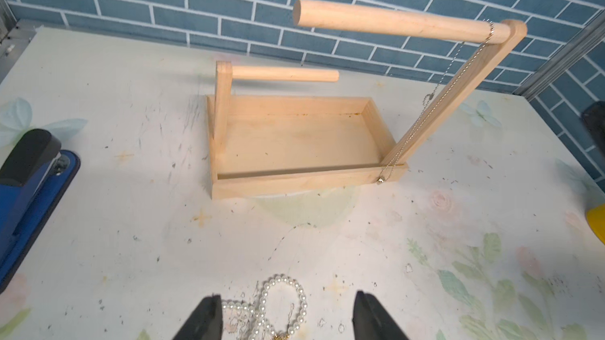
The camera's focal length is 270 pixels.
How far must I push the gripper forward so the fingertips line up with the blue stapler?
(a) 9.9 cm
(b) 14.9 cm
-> b
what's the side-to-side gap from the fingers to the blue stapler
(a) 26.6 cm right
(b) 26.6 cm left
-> b
